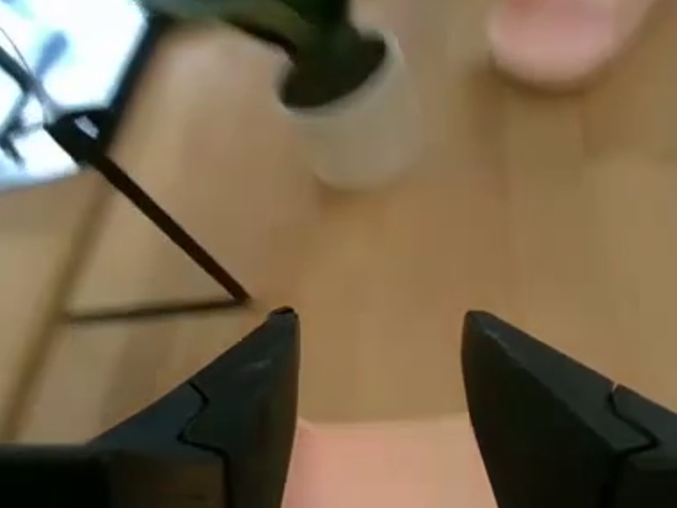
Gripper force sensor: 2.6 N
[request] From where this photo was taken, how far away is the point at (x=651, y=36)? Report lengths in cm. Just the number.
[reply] 38.9
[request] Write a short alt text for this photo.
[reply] A blurry view from a gripper over a wooden surface, with a white pot, a dark thin frame and pink objects.
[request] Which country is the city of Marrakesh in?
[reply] Marrakesh is in Morocco.
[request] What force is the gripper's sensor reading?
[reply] The gripper force sensor reads 2.6 N.
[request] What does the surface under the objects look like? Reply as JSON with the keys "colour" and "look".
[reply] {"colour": "light brown", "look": "wood"}
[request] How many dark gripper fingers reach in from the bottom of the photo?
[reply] Two fingers
